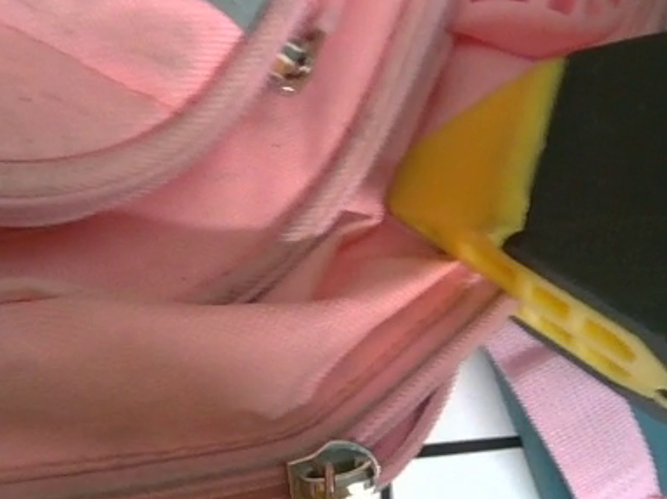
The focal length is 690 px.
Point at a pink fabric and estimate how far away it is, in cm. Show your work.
Position in the image: (587, 426)
Edge pixels: (553, 455), (632, 415)
Size in pixels = sqrt((632 - 553)**2 + (455 - 415)**2) = 89 px
Real size ~ 2.6 cm
Distance = focal length * real size / size in pixels = 690 * 2.6 / 89 = 20.2 cm
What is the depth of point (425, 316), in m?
0.133
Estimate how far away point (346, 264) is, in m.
0.139
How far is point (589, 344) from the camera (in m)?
0.128
